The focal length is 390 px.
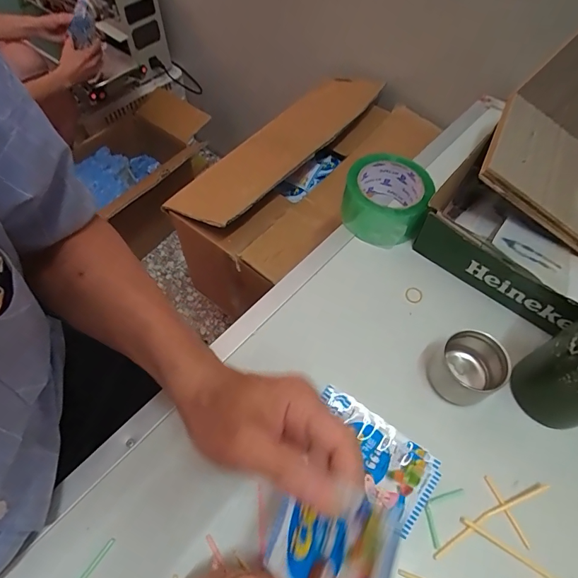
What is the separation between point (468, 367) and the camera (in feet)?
1.35

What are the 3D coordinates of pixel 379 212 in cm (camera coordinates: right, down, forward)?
(10.5, -8.9, 45.7)

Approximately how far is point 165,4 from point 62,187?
1169 millimetres

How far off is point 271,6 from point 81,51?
0.47 metres

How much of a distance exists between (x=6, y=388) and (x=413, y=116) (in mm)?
804

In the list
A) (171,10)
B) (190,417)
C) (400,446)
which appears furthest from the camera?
(171,10)

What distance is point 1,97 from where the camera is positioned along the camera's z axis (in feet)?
0.74

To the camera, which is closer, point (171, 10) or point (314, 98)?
point (314, 98)

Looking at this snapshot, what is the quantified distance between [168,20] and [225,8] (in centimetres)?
24.4

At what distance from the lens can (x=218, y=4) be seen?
1.07 meters

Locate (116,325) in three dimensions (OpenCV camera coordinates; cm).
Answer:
(-13.6, 2.9, 31.3)

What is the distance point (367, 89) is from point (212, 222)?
452 millimetres

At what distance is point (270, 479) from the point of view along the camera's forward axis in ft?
0.76

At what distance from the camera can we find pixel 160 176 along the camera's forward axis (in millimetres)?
1004

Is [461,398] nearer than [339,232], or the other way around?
[461,398]

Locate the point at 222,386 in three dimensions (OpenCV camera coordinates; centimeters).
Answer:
(-4.4, 6.4, 26.1)

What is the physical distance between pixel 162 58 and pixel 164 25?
113mm

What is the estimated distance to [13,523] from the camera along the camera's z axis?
10.95 inches

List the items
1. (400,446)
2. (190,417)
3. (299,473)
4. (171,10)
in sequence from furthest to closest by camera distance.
(171,10)
(400,446)
(190,417)
(299,473)

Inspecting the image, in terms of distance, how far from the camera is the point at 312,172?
78.6 cm

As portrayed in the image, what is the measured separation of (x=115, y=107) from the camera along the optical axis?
127.8 centimetres

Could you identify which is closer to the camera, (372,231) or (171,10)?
(372,231)

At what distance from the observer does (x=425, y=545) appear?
0.33 metres
